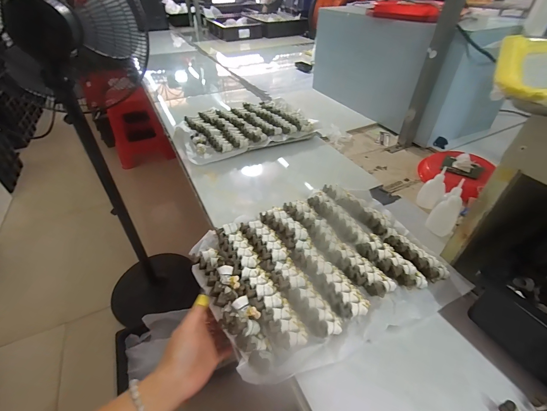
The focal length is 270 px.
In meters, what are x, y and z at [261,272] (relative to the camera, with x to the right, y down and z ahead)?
(-0.019, 0.103, 0.414)

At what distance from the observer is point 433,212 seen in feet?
1.714

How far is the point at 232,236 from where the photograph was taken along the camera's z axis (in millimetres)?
463

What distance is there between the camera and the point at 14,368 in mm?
1168

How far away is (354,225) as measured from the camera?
478 millimetres

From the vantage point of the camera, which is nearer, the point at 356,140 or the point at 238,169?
the point at 238,169

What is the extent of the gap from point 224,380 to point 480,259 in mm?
1042

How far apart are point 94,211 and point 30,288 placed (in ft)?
1.606

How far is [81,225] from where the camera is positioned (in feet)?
5.084

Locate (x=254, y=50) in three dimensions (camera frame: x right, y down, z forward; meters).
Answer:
(-0.154, -1.247, 2.168)

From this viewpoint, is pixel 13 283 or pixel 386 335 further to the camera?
pixel 13 283

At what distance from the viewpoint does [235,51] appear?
223.7cm

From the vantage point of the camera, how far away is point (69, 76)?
696mm

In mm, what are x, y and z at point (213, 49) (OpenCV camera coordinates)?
(-530, -1368, 2374)

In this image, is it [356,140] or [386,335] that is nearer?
[386,335]

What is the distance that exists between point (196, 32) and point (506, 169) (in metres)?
2.766

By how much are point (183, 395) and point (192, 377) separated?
0.78 inches

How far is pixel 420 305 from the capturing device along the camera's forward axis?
0.392 meters

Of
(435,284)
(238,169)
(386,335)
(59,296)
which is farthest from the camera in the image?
(59,296)

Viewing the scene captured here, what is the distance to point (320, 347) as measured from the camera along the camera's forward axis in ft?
1.098

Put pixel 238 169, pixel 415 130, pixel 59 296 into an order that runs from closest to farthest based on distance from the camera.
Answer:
1. pixel 238 169
2. pixel 415 130
3. pixel 59 296

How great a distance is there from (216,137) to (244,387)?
37.38 inches

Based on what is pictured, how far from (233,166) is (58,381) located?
1370 millimetres
